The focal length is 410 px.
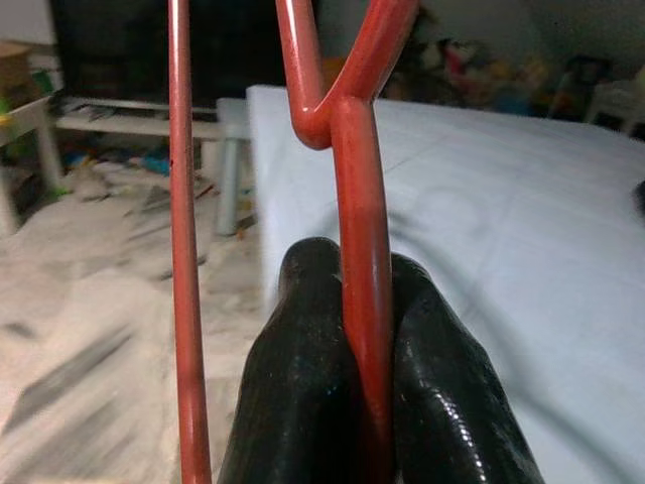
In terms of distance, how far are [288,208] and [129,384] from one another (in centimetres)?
88.6

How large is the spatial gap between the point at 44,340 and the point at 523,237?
3.774 feet

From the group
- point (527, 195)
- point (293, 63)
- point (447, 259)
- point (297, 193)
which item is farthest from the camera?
point (527, 195)

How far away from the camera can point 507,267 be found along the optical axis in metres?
0.24

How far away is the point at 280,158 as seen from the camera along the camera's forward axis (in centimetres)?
35.1

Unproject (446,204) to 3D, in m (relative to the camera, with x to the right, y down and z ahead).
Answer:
(0.092, -0.030, 0.309)

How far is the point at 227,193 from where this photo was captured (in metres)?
1.53

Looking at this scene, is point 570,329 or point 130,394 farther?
point 130,394

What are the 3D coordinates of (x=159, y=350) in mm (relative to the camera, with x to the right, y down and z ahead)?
(-427, 276, 1051)

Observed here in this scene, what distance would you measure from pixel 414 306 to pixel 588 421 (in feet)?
0.40

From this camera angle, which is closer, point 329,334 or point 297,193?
point 329,334

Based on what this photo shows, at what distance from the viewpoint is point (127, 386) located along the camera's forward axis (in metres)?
0.95

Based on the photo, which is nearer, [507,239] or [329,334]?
[329,334]

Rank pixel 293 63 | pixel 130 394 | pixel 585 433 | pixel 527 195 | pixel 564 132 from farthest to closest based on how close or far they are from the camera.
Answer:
pixel 130 394, pixel 564 132, pixel 527 195, pixel 585 433, pixel 293 63

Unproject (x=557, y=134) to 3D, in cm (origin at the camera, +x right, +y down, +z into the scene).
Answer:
(41.4, -19.4, 72.3)

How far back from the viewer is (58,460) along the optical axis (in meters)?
0.80

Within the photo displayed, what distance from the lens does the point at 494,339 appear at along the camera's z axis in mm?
176

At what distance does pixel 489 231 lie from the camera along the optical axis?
280 millimetres

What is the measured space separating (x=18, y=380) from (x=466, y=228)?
106.8 cm

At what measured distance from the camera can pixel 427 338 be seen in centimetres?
6.0

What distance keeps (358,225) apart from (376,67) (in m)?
0.03

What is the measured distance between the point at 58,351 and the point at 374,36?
118.6 cm

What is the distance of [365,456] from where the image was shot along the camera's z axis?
60 mm
